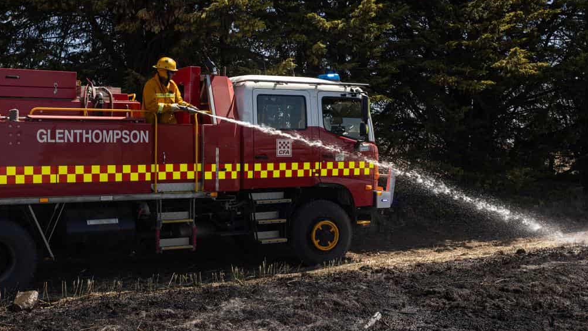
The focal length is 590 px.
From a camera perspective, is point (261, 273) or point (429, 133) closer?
point (261, 273)

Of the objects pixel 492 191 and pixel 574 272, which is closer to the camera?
pixel 574 272

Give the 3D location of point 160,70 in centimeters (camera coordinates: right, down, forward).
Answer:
(-181, -129, 791)

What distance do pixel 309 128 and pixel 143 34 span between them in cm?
507

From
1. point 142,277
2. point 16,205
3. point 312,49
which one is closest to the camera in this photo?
point 16,205

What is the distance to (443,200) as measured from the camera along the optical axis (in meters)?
14.5

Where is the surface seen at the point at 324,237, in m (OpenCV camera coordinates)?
(0.47, 1.12, 9.10)

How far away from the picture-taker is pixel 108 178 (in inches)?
296

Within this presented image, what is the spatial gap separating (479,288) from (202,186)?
149 inches

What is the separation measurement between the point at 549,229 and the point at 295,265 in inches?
283

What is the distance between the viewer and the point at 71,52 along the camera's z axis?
41.5ft

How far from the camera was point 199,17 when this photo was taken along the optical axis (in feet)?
34.4

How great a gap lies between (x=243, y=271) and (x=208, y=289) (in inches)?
69.8

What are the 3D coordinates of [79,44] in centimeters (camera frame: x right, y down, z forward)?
(-473, -267, 1282)

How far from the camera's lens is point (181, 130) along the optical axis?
25.9 feet

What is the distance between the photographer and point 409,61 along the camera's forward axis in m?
14.3

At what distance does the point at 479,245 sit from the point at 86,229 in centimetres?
782

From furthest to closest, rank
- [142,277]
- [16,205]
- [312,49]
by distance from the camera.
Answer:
[312,49] → [142,277] → [16,205]

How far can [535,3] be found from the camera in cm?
1346

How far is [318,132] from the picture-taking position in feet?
29.6

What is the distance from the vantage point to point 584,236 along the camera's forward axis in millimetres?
12531

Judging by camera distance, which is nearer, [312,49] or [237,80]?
[237,80]

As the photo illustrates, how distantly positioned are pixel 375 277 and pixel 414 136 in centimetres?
752
